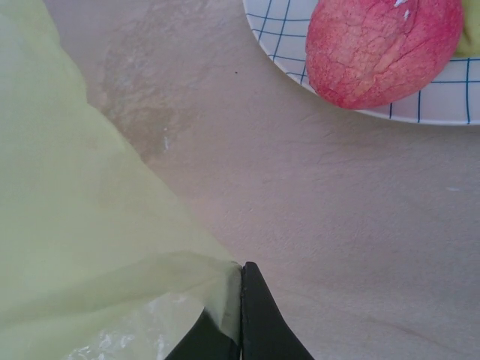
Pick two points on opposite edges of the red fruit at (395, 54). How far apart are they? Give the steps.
True span ~ 5.7 cm
Edge pixels: (307, 54), (452, 54)
Span in pixels = 452 - 307 = 145 px
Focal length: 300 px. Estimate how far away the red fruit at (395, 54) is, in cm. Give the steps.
Distance from the camera = focal length * true span / span in pixels = 300 * 5.7 / 145 = 11.8 cm
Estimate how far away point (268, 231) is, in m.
0.166
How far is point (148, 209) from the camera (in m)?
0.205
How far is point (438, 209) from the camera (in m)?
0.138
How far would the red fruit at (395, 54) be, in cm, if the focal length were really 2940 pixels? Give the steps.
Distance from the camera = focal length * true span / span in pixels = 2940 * 5.7 / 145 = 115.6 cm
